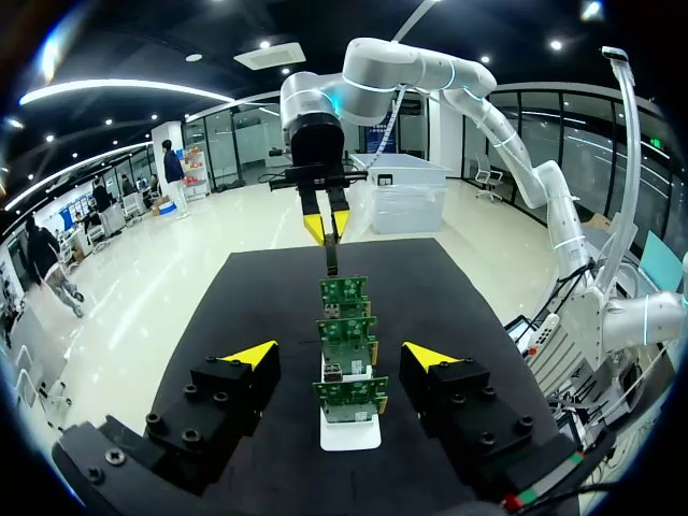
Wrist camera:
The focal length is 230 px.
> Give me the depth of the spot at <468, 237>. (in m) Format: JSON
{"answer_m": 2.51}
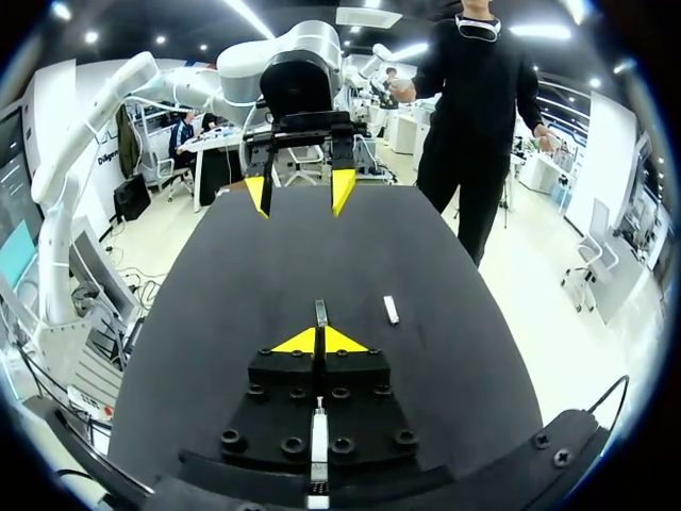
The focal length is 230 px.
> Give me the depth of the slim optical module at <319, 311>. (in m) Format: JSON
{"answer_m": 0.34}
